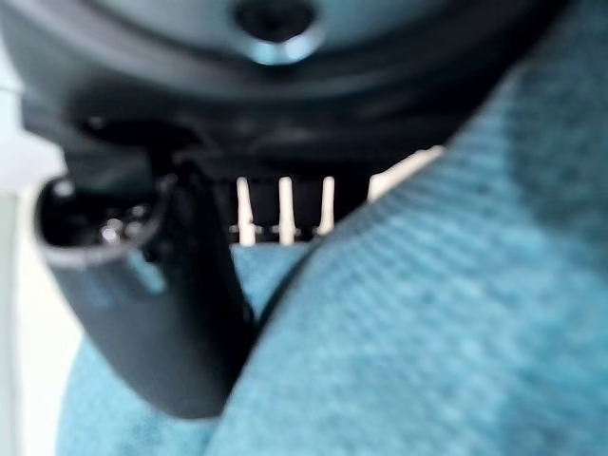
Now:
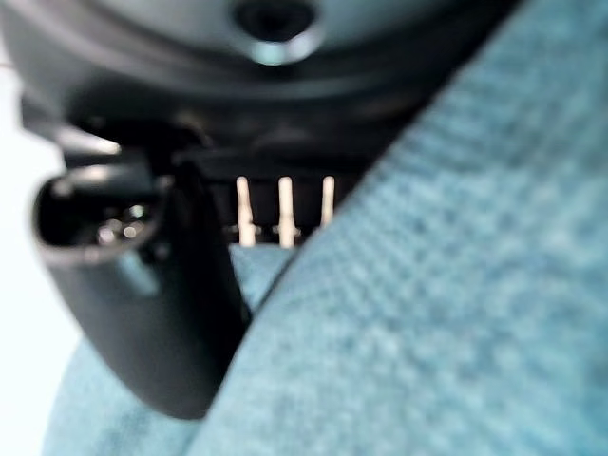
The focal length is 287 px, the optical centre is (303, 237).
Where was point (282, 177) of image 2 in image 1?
on the gripper
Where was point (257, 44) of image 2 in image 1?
moved
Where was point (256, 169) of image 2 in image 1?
on the gripper
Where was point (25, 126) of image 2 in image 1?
on the gripper
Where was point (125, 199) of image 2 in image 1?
on the gripper
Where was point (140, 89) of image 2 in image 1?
on the gripper
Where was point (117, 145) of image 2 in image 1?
moved
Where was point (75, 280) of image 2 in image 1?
on the gripper
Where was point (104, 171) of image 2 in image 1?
moved
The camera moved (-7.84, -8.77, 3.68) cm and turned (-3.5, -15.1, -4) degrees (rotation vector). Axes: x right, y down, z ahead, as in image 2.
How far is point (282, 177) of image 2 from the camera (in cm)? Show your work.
Match in image 1: it moves with the camera, so can't triangulate
Depth by eye ≈ 8.8 cm
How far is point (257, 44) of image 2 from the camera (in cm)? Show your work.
Match in image 1: it moved, so can't triangulate
Depth by eye ≈ 4.2 cm
